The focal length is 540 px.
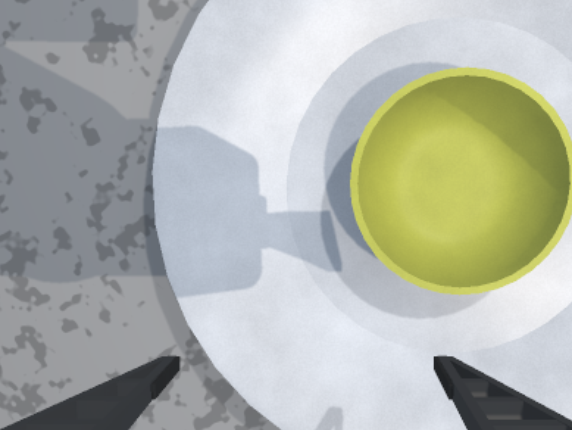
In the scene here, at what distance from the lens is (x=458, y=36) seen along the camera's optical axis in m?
0.23

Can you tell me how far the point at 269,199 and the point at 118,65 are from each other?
0.302ft

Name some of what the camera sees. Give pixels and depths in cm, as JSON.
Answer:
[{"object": "plate", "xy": [527, 13], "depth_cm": 22.6}, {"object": "bowl", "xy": [463, 181], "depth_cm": 23.2}]

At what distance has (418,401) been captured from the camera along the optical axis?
23.7 centimetres

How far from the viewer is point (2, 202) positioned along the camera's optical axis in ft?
0.88

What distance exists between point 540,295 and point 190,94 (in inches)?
6.89

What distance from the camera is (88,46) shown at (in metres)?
0.26

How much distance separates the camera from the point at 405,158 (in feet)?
0.77

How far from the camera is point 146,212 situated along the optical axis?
259 millimetres

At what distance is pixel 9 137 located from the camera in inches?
10.40

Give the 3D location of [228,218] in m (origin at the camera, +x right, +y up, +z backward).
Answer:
(-0.025, -0.002, -0.240)

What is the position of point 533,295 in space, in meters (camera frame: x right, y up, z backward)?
(0.111, -0.036, -0.235)

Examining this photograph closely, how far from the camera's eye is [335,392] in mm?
238
